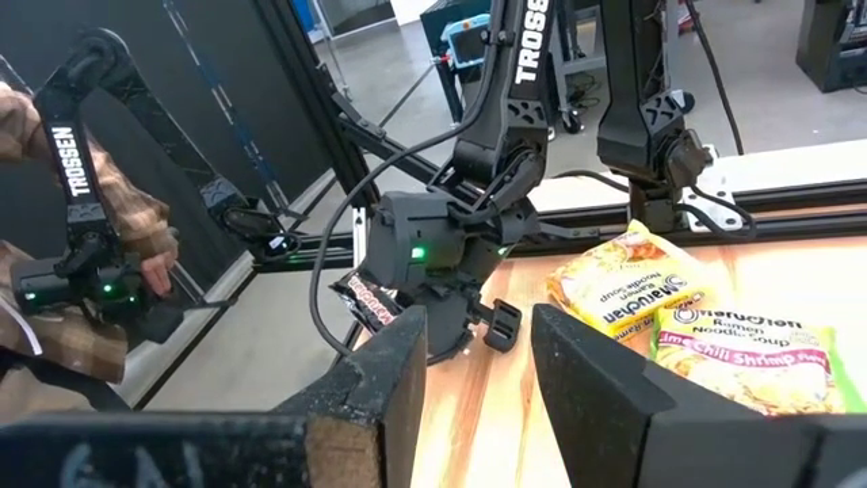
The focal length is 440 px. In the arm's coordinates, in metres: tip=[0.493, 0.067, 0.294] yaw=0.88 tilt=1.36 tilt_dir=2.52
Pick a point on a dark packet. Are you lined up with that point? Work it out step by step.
Dark packet: at (374, 309)
Where the gripper would land if lowered straight down: below the image
Offset right in the image: about -0.117 m
Offset up in the image: about 0.208 m
Image right, in the arm's axes = (cos(yaw), sin(yaw)) = (cos(0.88), sin(0.88)) = (0.637, 0.771)
Image up, in the arm's axes = (-sin(yaw), cos(yaw)) = (-0.771, 0.637)
Move = offset right * image right + offset up * image up = -0.117 * (0.637, 0.771) + 0.208 * (-0.771, 0.637) = (-0.235, 0.042) m
Target = tip + move = (0.493, 0.067) + (-0.235, 0.042) = (0.258, 0.109) m
Distance to move = sqrt((-0.235)^2 + 0.042^2) = 0.239 m
Lined up (within 0.02 m)? 0.239 >= 0.02, so no
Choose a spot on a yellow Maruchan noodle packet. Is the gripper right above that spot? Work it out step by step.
Yellow Maruchan noodle packet: at (760, 358)
Where the gripper would land if lowered straight down: below the image
Offset right in the image: about 0.175 m
Offset up in the image: about 0.156 m
Image right, in the arm's axes = (cos(yaw), sin(yaw)) = (cos(0.88), sin(0.88)) = (0.637, 0.771)
Image up, in the arm's axes = (-sin(yaw), cos(yaw)) = (-0.771, 0.637)
Move = offset right * image right + offset up * image up = 0.175 * (0.637, 0.771) + 0.156 * (-0.771, 0.637) = (-0.009, 0.234) m
Target = tip + move = (0.493, 0.067) + (-0.009, 0.234) = (0.484, 0.301) m
Distance to move = sqrt((-0.009)^2 + 0.234^2) = 0.234 m
Lined up (within 0.02 m)? 0.234 >= 0.02, so no
